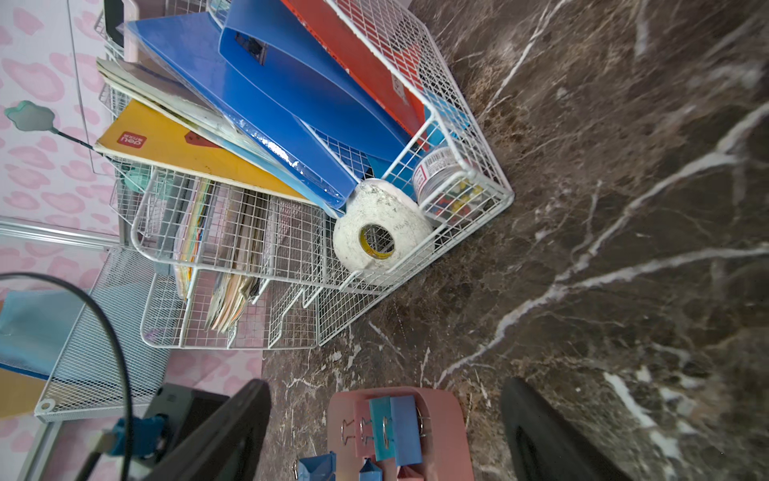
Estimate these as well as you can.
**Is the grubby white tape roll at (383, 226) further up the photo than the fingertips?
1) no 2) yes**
2

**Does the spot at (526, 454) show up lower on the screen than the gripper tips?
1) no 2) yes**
2

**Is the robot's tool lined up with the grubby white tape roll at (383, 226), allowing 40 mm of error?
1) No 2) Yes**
2

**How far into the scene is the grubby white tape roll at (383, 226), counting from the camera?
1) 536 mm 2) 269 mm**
2

